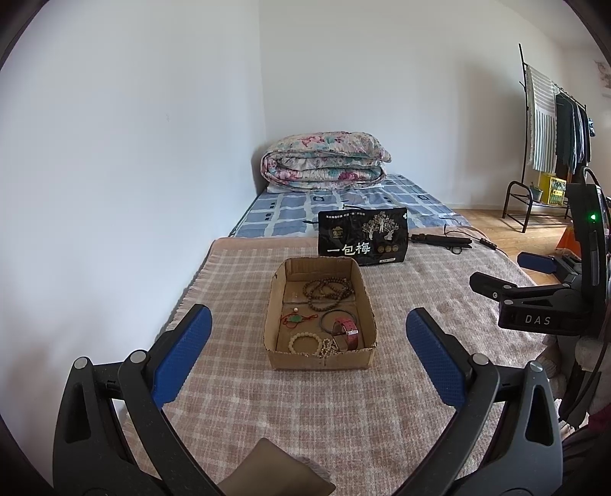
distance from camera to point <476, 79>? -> 1301 mm
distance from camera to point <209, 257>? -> 673 mm
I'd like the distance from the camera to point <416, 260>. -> 611 mm
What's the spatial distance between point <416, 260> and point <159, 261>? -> 654 mm
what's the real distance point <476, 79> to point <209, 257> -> 2441 mm
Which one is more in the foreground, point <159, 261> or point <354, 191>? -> point <159, 261>
